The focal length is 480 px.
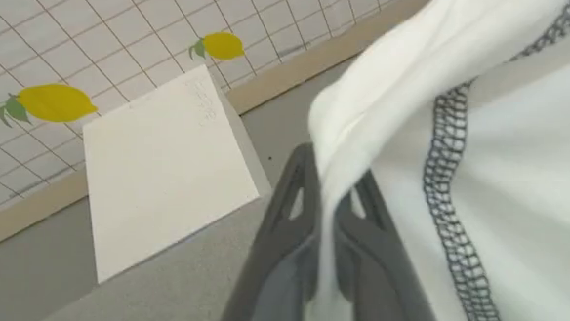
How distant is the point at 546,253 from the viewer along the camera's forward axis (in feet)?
0.44

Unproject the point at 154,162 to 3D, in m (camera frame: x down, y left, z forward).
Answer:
(0.000, 0.186, 0.695)

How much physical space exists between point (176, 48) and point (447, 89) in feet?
2.23

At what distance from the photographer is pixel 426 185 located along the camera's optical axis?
0.413ft

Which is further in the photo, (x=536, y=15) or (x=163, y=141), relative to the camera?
(x=163, y=141)

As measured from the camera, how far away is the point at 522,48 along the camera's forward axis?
11.3 cm

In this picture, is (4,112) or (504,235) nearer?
(504,235)

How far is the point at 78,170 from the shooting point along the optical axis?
0.85 m

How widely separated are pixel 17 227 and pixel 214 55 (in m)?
0.48

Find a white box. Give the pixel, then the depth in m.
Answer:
(164,180), 0.668 m

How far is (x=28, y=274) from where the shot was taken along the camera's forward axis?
2.786 ft

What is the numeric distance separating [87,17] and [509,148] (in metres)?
0.66

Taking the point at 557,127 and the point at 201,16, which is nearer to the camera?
the point at 557,127

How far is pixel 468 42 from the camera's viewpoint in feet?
0.36

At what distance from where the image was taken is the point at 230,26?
747 millimetres

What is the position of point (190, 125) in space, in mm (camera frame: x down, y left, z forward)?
(-54, 139, 712)

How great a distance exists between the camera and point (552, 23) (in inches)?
4.38

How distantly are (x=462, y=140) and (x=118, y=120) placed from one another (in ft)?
2.36
